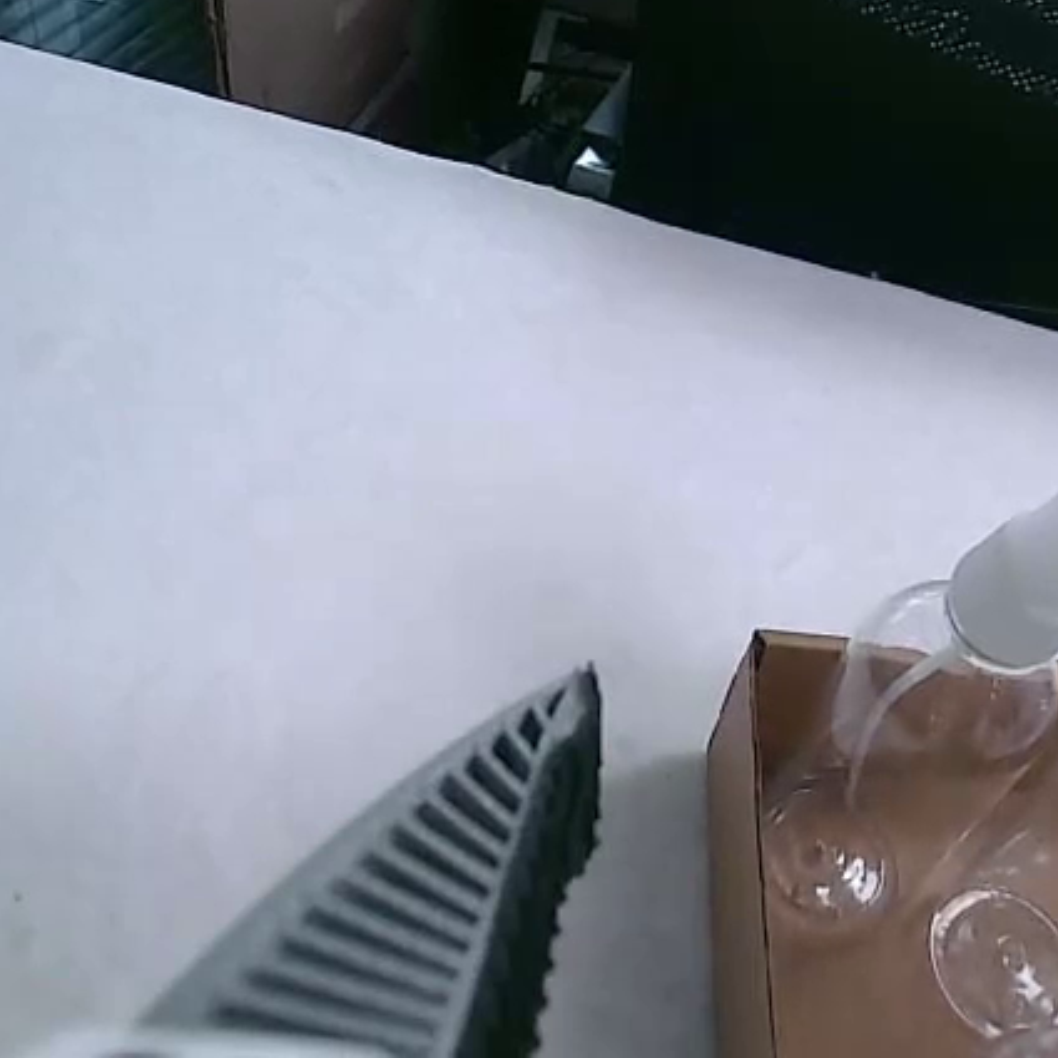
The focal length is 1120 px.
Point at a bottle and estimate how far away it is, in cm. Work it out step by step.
Pixel: (949, 685)
Edge pixels: (873, 614), (1040, 743)
Span in pixels = sqrt((1040 - 873)^2 + (743 - 614)^2) = 211 px
Real span: about 4.0 cm
Depth = focal length * real span / span in pixels = 1120 * 4.0 / 211 = 21.2 cm
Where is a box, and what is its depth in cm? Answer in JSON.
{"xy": [860, 997], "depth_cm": 26.1}
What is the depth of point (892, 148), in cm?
61.2
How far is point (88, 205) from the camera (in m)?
0.418
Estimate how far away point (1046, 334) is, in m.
0.491
